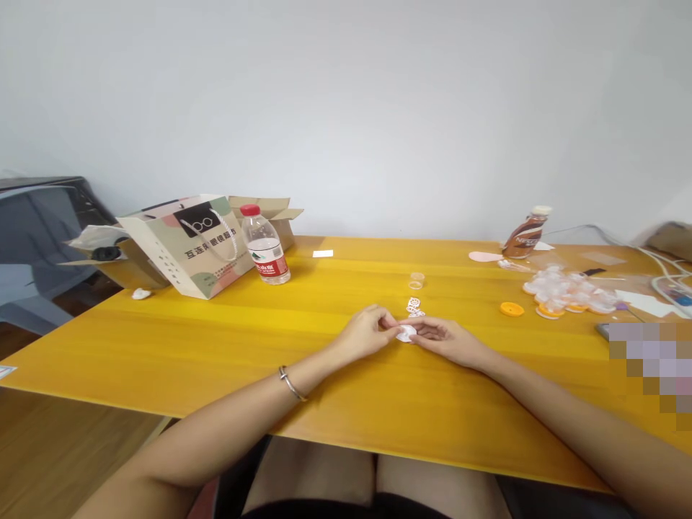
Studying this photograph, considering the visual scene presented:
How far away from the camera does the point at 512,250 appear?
1.850 feet

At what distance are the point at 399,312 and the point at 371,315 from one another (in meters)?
0.12

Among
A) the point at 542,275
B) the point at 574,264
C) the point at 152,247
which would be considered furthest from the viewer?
the point at 574,264

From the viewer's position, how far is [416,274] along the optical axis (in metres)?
0.46

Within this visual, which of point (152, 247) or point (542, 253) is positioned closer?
point (152, 247)

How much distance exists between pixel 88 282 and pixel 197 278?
1.64 meters

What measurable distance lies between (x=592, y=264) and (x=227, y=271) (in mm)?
843

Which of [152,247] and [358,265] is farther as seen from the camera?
[358,265]

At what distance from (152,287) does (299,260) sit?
33.9 cm

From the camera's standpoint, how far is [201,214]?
42.1 cm

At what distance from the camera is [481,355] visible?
27.6cm

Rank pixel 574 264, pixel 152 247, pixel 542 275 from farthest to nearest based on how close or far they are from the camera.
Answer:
pixel 574 264
pixel 542 275
pixel 152 247

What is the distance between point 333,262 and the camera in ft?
1.93

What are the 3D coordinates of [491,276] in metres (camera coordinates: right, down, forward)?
(0.329, 0.050, 0.510)

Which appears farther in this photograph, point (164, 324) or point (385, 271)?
point (385, 271)

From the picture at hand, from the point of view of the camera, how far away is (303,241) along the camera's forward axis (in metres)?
0.71

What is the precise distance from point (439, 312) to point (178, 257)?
1.577ft

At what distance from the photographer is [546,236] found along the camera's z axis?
76.8 cm

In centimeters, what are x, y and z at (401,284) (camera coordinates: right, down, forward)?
(12.4, 7.2, 49.8)

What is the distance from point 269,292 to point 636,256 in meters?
0.91

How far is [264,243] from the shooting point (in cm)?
45.6

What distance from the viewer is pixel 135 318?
41.5cm

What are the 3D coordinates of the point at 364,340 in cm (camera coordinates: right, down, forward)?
(2.4, 13.7, 29.0)
